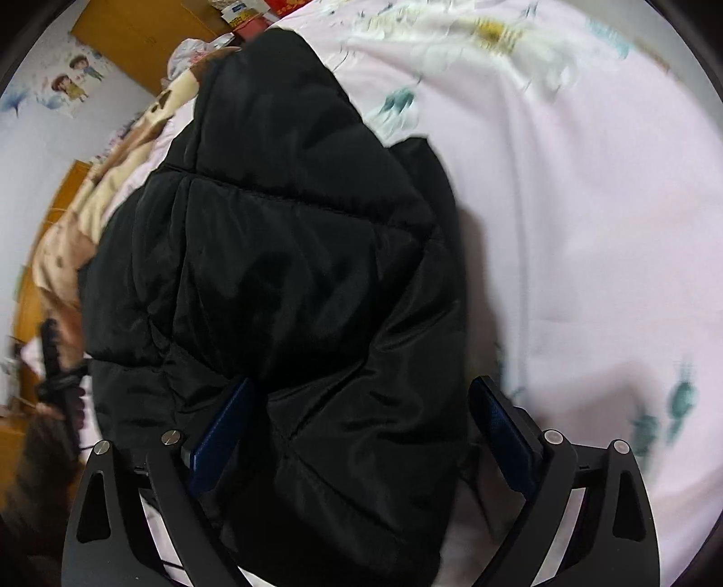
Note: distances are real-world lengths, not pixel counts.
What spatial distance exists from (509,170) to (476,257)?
6.2 cm

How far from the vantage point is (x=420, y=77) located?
0.190m

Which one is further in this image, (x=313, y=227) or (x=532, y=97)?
(x=532, y=97)

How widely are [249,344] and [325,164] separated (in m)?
0.076

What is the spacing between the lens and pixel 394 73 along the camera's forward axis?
0.678ft

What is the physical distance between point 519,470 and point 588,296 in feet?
0.296

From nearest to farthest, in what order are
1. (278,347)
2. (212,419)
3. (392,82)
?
(212,419) < (278,347) < (392,82)

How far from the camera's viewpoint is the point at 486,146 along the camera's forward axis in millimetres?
146

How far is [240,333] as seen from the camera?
10.2 centimetres

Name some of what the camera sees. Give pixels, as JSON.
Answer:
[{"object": "jacket", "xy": [294, 271]}]

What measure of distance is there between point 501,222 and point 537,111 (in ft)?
0.324

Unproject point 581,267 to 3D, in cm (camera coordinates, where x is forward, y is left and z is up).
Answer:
(10.6, -11.1, 1.8)

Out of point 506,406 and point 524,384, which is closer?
point 506,406

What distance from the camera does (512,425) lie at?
7.7 cm

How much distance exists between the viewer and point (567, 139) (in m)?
0.113

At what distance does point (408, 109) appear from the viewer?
7.44 inches

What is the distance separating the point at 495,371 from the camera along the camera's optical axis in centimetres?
12.1

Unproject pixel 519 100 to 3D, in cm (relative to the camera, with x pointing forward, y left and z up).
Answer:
(13.5, -11.6, 14.7)
